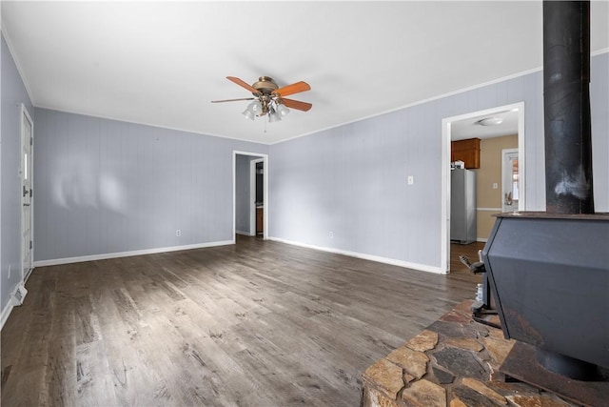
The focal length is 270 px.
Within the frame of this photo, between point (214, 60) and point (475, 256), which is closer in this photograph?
point (214, 60)

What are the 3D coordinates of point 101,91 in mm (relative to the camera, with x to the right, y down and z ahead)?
(-2630, -1454, 3438)

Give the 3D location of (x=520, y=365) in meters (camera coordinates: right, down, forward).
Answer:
(0.79, 0.59, 0.97)

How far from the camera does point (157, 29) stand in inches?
85.9

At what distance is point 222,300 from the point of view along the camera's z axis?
8.88 feet

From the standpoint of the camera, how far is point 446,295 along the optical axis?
280 centimetres

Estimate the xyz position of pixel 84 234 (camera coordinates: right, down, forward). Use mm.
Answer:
(-3610, 515, 4352)

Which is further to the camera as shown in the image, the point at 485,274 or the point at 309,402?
the point at 309,402

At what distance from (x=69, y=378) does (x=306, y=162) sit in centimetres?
480

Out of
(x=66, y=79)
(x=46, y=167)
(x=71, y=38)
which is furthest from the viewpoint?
(x=46, y=167)

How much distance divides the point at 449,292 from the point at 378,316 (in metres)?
1.13

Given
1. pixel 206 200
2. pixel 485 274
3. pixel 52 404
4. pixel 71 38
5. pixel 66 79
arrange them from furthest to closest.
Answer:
pixel 206 200
pixel 66 79
pixel 71 38
pixel 52 404
pixel 485 274

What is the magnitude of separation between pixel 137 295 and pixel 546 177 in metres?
3.42

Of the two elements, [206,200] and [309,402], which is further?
[206,200]

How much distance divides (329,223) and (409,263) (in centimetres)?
175

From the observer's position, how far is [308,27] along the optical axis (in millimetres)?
2164

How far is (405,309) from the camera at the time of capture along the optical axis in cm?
247

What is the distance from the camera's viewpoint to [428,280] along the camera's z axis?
130 inches

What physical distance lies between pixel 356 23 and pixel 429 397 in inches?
95.8

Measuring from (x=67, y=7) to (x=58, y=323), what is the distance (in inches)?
96.8

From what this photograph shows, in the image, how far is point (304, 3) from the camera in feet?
6.26

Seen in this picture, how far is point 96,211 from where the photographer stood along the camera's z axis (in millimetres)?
4457

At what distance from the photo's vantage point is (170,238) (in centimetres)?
522
